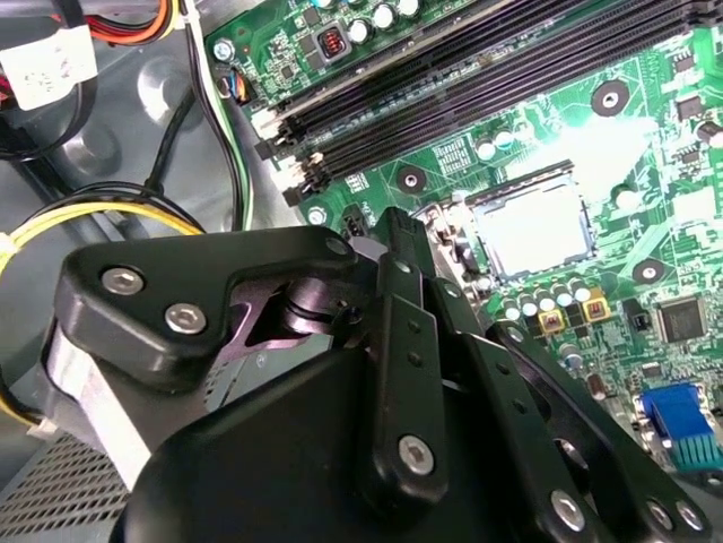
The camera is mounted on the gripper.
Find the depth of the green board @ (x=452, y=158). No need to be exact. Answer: 7 in
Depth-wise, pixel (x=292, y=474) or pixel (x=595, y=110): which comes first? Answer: pixel (x=292, y=474)
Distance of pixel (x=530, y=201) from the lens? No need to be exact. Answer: 7 in
